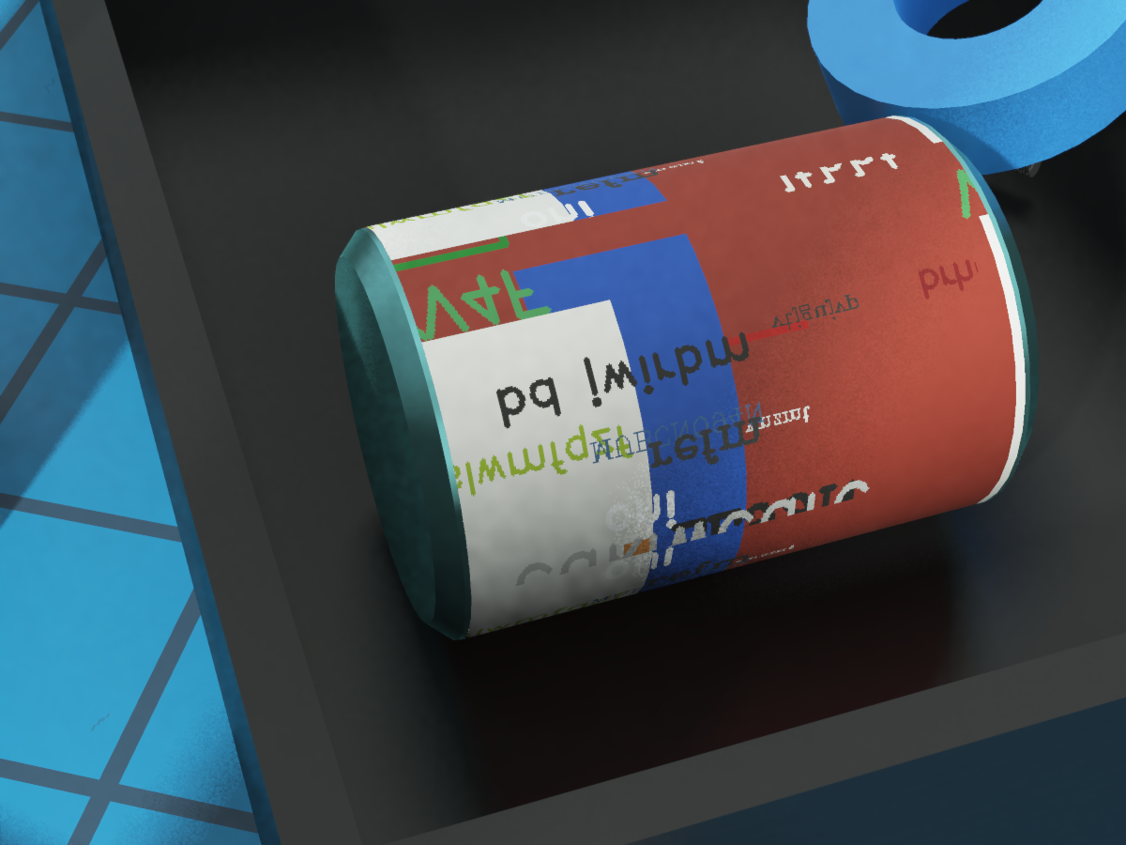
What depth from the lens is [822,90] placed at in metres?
0.475

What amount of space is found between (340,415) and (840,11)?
12.8 cm

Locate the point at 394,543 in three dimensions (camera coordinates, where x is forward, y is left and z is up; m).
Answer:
(0.356, 0.031, -0.022)

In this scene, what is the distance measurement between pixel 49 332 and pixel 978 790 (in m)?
0.239

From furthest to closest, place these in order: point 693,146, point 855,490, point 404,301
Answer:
point 693,146, point 855,490, point 404,301

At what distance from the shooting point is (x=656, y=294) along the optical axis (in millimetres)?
315

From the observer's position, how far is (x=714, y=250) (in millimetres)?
320

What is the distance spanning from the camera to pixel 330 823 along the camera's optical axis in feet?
0.798

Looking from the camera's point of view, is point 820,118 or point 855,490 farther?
point 820,118

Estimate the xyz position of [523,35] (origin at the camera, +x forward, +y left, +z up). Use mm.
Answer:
(492, 10, 98)

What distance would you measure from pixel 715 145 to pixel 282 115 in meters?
0.105

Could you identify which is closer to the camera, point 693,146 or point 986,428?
point 986,428

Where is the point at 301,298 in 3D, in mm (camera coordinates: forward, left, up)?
(421, 57, 27)

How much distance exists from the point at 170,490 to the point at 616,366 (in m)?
0.103

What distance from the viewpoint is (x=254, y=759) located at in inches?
10.31

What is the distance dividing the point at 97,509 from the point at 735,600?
12.7 cm

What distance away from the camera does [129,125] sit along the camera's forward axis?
1.134 feet

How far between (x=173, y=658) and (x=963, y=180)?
0.166 meters

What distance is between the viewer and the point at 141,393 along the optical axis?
404 mm

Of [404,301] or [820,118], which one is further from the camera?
[820,118]

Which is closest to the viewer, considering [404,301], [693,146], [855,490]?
[404,301]

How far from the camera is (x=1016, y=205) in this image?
1.455 feet

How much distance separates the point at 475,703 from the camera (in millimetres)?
345
